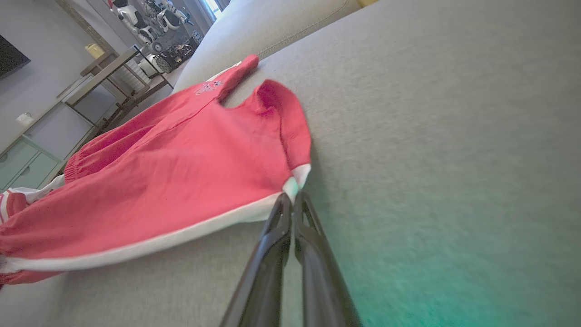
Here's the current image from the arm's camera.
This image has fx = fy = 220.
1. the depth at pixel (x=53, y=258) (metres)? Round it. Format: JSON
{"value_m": 0.18}
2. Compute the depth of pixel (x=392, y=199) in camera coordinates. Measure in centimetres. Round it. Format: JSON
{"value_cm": 11}
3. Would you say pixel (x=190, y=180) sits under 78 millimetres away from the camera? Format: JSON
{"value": false}
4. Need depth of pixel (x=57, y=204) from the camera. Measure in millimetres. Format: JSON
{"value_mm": 212}
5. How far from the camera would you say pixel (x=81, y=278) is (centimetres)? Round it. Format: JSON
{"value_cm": 20}
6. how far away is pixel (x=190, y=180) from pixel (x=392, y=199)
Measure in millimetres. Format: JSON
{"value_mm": 150}
